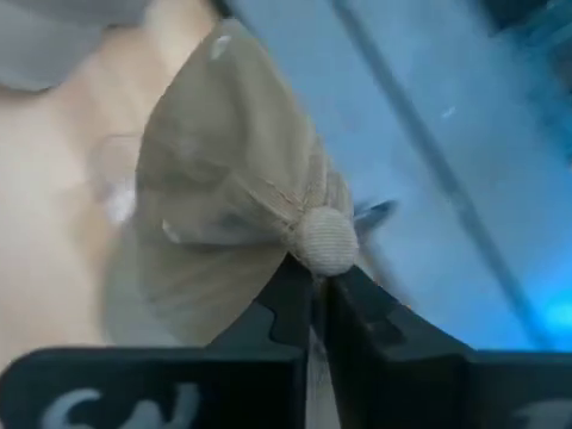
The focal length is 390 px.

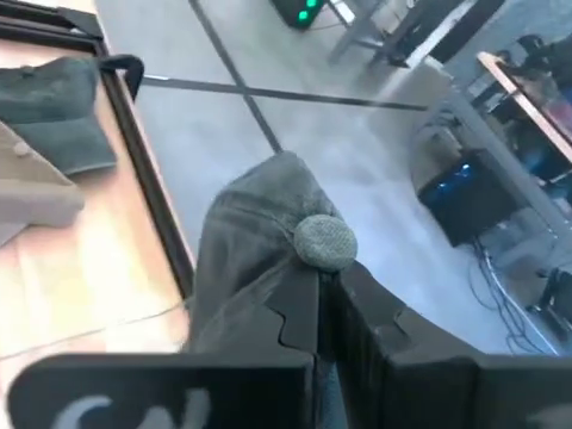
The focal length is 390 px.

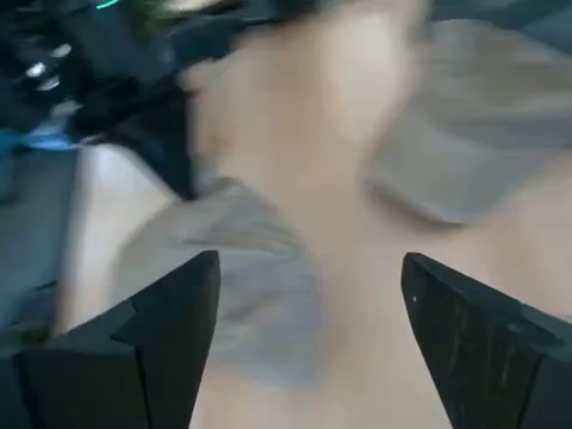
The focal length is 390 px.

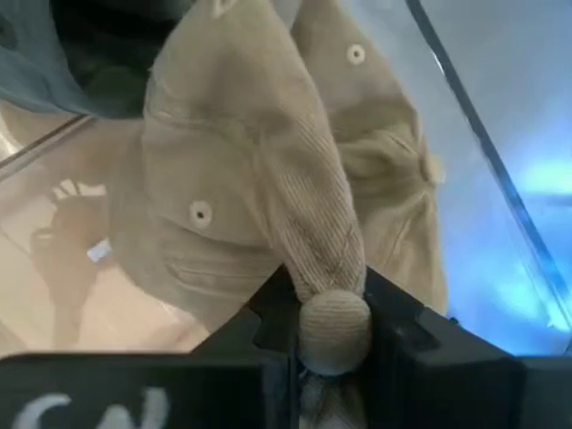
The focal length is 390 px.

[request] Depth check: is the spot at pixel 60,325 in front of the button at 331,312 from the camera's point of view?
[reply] no
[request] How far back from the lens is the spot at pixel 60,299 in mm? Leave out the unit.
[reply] 263
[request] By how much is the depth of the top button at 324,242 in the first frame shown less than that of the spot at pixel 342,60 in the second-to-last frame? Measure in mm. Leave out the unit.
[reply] 412
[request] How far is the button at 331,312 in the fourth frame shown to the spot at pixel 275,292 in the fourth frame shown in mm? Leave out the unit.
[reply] 12
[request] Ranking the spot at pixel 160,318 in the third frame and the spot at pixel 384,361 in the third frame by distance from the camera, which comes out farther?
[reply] spot at pixel 384,361 in the third frame
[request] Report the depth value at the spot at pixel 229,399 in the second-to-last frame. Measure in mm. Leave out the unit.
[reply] 366
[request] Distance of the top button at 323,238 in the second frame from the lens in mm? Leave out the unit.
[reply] 99
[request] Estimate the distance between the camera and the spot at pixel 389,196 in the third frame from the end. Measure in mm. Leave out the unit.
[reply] 2602
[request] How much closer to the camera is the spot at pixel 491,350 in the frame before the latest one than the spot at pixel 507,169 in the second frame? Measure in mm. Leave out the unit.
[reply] 2417
